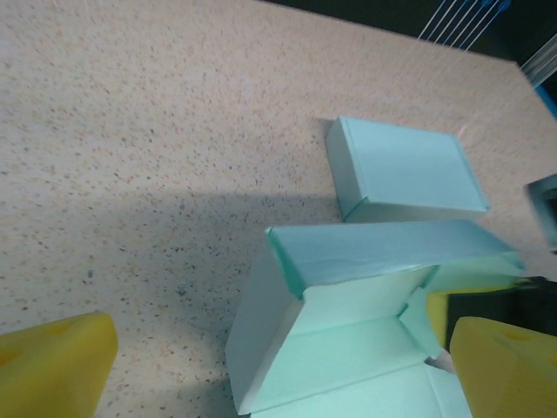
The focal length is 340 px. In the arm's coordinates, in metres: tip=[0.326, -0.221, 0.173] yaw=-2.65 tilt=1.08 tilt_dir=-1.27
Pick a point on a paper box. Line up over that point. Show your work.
Paper box: at (319, 346)
Spot straight below the gripper: (200, 385)
Error right in the picture ≈ 0.075 m
Error up in the picture ≈ 0.025 m
Picture right, in the arm's axes = (cos(yaw), sin(yaw)) = (cos(-2.65), sin(-2.65)) = (-0.882, -0.472)
Picture up, in the arm's axes = (-sin(yaw), cos(yaw)) = (0.472, -0.882)
Move = error right · picture right + error up · picture up = 0.075 · (-0.882, -0.472) + 0.025 · (0.472, -0.882) = (-0.054, -0.057) m
Target = tip + move = (0.326, -0.221) + (-0.054, -0.057) = (0.272, -0.278) m
Length of the move = √((-0.054)² + (-0.057)²) = 0.079 m
Lined up to begin with (within 0.02 m)? 0.079 ≥ 0.02, so no
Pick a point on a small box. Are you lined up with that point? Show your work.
Small box: at (395, 173)
Spot straight below the gripper: (200, 385)
Error right in the picture ≈ 0.157 m
Error up in the picture ≈ 0.185 m
Picture right, in the arm's axes = (cos(yaw), sin(yaw)) = (cos(-2.65), sin(-2.65)) = (-0.882, -0.472)
Picture up, in the arm's axes = (-sin(yaw), cos(yaw)) = (0.472, -0.882)
Move = error right · picture right + error up · picture up = 0.157 · (-0.882, -0.472) + 0.185 · (0.472, -0.882) = (-0.051, -0.237) m
Target = tip + move = (0.326, -0.221) + (-0.051, -0.237) = (0.275, -0.458) m
Length of the move = √((-0.051)² + (-0.237)²) = 0.242 m
Lined up (within 0.02 m)? 0.242 ≥ 0.02, so no
